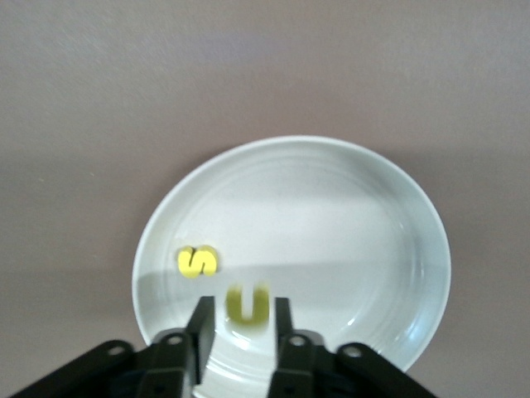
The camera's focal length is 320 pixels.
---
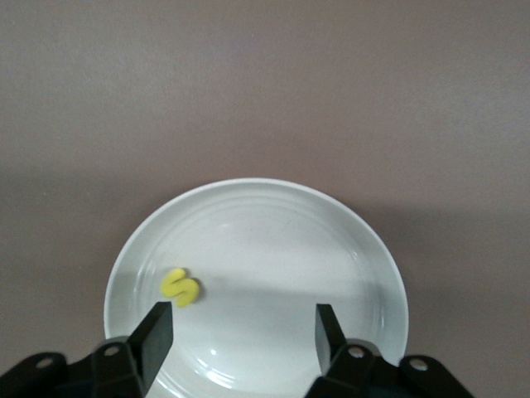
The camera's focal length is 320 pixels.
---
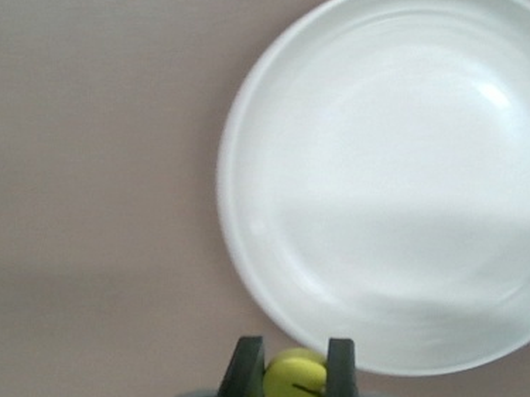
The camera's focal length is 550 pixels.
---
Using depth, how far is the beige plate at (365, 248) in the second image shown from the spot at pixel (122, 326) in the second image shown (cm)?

17

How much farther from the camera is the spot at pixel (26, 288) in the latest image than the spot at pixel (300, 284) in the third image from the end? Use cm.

9

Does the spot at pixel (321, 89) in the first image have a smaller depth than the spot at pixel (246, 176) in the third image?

yep

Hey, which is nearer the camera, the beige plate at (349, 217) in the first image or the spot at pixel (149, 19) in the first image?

spot at pixel (149, 19) in the first image

